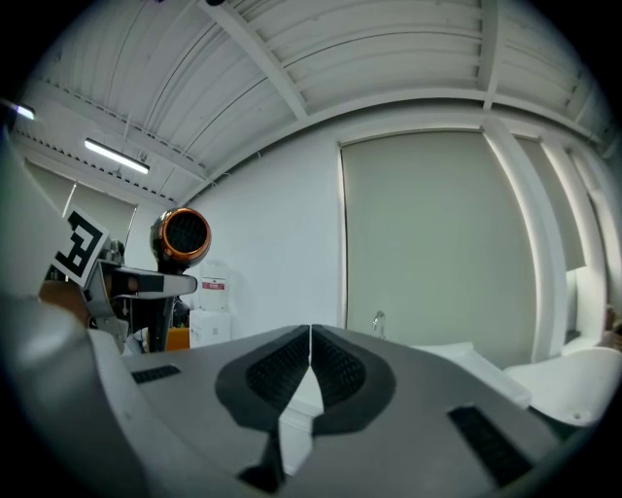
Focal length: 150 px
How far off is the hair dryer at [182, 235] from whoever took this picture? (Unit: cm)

Approximately 13.2 cm.

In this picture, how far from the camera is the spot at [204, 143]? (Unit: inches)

Approximately 54.5 in.

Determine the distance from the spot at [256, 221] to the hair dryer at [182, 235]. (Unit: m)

Approximately 1.257 m.

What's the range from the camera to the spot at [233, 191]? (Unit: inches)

Approximately 64.5 in.

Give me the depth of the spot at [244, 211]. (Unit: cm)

Approximately 142.0 cm.

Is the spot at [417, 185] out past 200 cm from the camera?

No.

